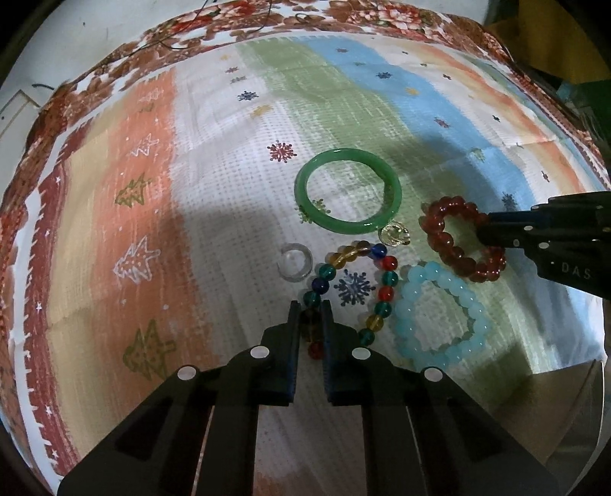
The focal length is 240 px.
Depth-wise, which is further back, the surface at (x=348, y=263) or the surface at (x=302, y=145)? The surface at (x=302, y=145)
Given the surface at (x=248, y=304) and the surface at (x=203, y=206), return the one farther from the camera. The surface at (x=203, y=206)
Depth to the surface at (x=263, y=87), please. Measure in m. Roughly 0.223 m
Guess how far the surface at (x=154, y=370) is from the lens. Measure in m. Roughly 0.104 m
what's the real distance the surface at (x=248, y=304) to the surface at (x=348, y=263)
Measure in m. Roughly 0.062 m
Tell me the distance from the viewpoint to the surface at (x=415, y=295). Measure in m. Roughly 0.129 m
